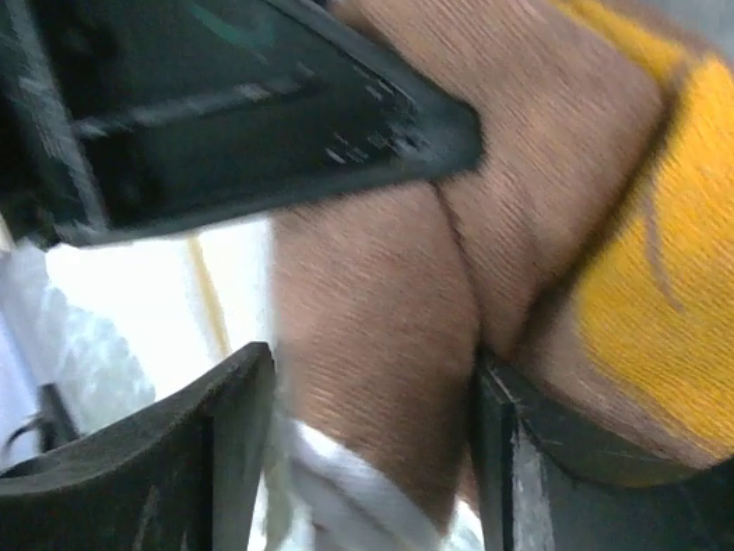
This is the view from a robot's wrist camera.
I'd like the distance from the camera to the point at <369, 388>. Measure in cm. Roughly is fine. roughly 13 cm
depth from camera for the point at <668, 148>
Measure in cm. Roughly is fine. roughly 12 cm
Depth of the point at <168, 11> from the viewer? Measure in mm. roughly 118 mm
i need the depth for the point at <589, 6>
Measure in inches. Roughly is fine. roughly 5 in
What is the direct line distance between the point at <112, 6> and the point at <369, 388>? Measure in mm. roughly 91 mm
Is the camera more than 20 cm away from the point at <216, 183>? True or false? false
